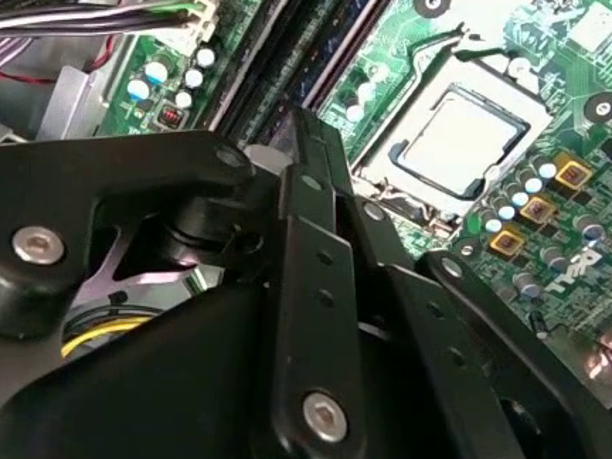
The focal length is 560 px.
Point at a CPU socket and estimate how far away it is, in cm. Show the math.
Location: (468, 122)
Edge pixels: (410, 198), (503, 77)
Apparent span = √((503 − 410)² + (198 − 77)²) = 153 px
Real span ≈ 5.5 cm
Distance = focal length × real span / apparent span = 560 × 5.5 / 153 = 20.1 cm
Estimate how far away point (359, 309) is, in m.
0.108
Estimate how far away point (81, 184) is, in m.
0.089
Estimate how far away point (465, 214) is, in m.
0.219
